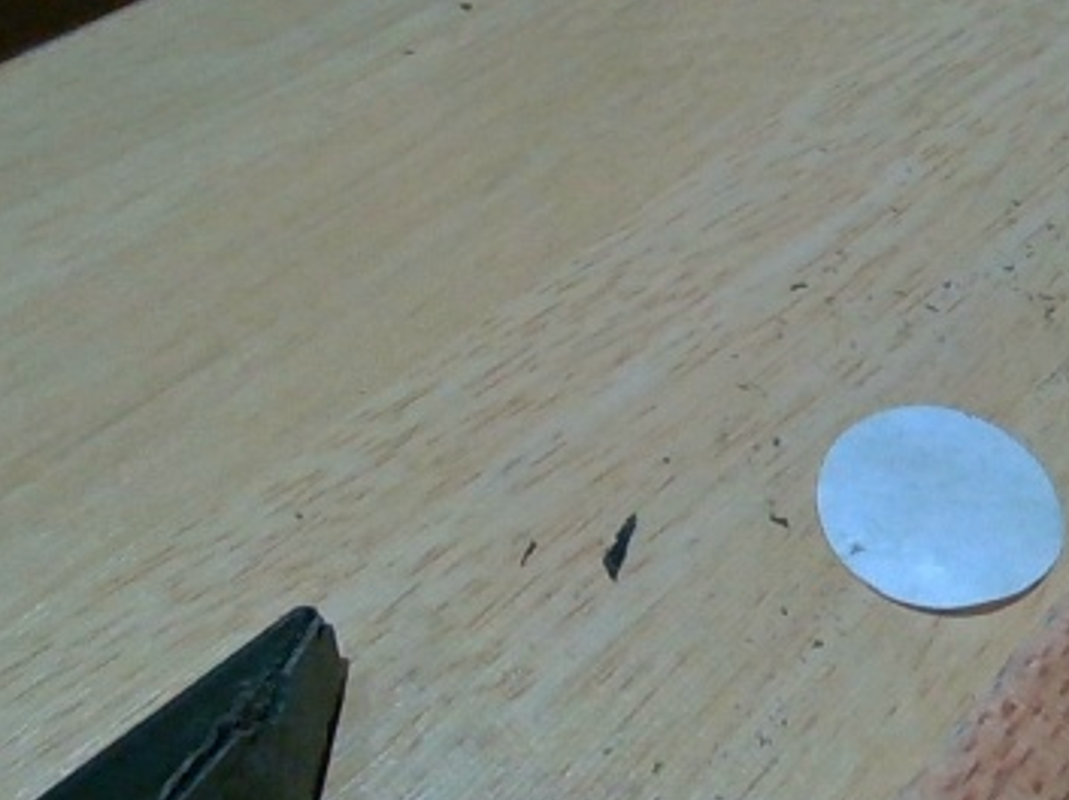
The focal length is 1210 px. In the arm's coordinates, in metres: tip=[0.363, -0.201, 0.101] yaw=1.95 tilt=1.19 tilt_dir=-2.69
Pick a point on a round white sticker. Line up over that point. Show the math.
Round white sticker: pixel (943, 504)
Going straight down, the gripper lands at: (823, 695)
Error right in the picture ~ 0.013 m
Error up in the picture ~ 0.021 m
Picture right, in the arm's axes = (cos(yaw), sin(yaw)) = (cos(1.95), sin(1.95)) = (-0.370, 0.929)
Picture up, in the arm's axes = (-sin(yaw), cos(yaw)) = (-0.929, -0.370)
Move = error right * picture right + error up * picture up = 0.013 * (-0.370, 0.929) + 0.021 * (-0.929, -0.370) = (-0.024, 0.004) m
Target = tip + move = (0.363, -0.201) + (-0.024, 0.004) = (0.339, -0.197) m
Distance to move = sqrt((-0.024)**2 + 0.004**2) = 0.024 m
Lined up before the move (within 0.02 m)? 0.024 >= 0.02, so no
